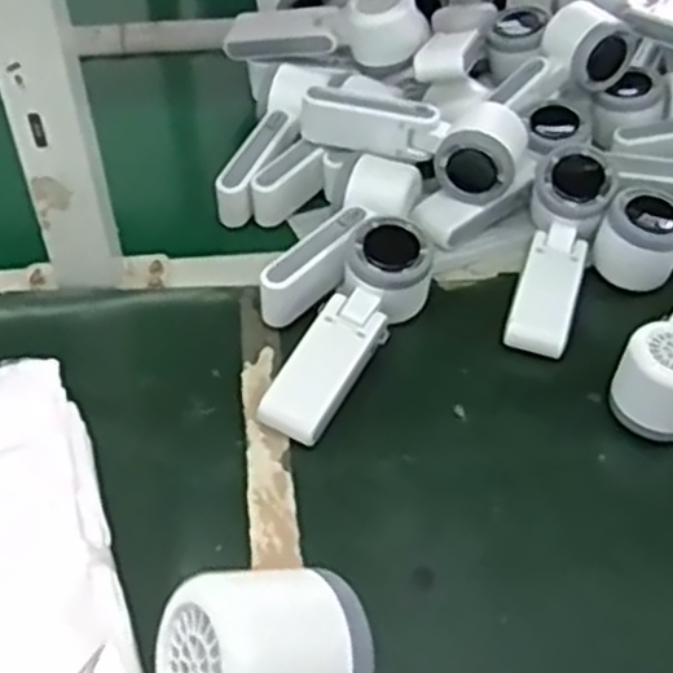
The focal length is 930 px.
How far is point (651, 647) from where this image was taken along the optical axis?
490 mm

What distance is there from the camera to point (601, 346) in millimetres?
639

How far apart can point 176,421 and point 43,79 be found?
0.216m

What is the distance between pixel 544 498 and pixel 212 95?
0.780m

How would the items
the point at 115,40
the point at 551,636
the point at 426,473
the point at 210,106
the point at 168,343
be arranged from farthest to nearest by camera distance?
the point at 210,106
the point at 115,40
the point at 168,343
the point at 426,473
the point at 551,636

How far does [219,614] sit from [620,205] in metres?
0.461

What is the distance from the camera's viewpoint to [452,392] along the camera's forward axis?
60.2 cm

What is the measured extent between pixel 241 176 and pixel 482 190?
178mm

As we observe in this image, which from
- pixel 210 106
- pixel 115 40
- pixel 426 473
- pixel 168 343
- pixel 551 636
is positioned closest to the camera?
pixel 551 636

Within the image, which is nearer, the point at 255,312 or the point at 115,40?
the point at 255,312

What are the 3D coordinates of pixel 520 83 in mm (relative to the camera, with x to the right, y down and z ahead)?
(147, -202, 741)

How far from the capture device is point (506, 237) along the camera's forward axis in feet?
2.285

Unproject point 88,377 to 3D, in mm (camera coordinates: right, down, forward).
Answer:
(-157, 26, 593)

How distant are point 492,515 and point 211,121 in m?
0.778

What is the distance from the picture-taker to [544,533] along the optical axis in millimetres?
542

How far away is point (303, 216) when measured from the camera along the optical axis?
729mm

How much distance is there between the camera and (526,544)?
0.537m

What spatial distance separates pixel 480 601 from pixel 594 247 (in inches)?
11.15

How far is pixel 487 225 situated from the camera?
2.326 feet

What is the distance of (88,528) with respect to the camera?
0.498m

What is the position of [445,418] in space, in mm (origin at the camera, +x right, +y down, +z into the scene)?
(69, 52, 589)

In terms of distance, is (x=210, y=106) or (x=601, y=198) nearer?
(x=601, y=198)

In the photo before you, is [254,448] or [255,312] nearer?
[254,448]
